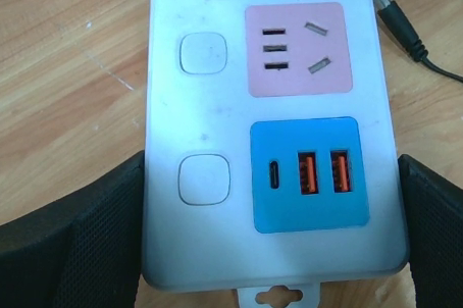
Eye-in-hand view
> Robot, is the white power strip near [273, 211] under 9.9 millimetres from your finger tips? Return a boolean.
False
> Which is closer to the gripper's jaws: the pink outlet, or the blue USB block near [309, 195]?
The blue USB block.
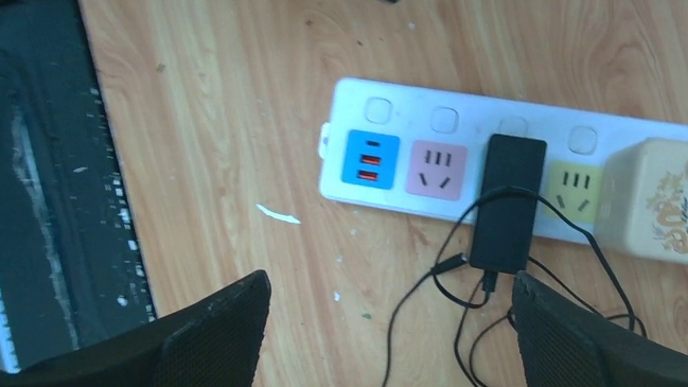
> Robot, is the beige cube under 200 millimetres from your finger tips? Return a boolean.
True
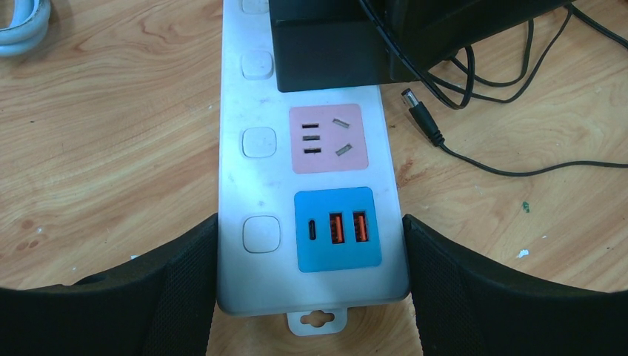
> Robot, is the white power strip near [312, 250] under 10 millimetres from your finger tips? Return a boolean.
False
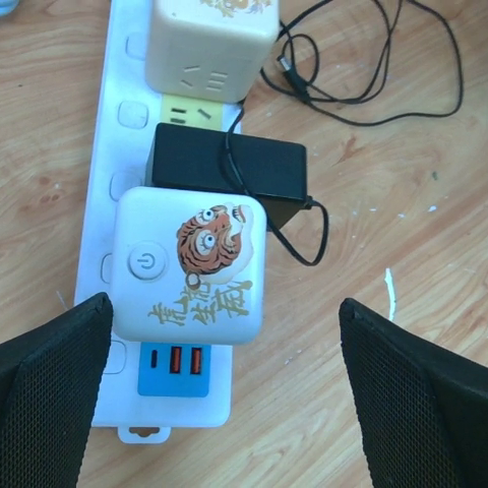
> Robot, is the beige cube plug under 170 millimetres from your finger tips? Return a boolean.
True
